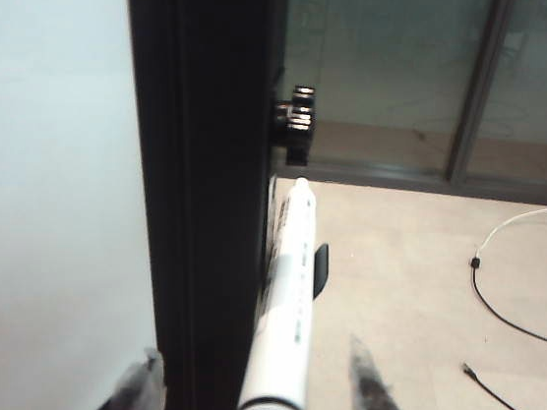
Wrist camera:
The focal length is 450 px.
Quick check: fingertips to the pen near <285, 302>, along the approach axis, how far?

approximately 1.0 inches

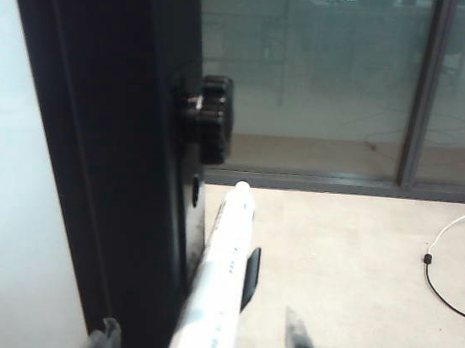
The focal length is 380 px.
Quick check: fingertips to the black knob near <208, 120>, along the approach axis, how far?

approximately 0.8 inches

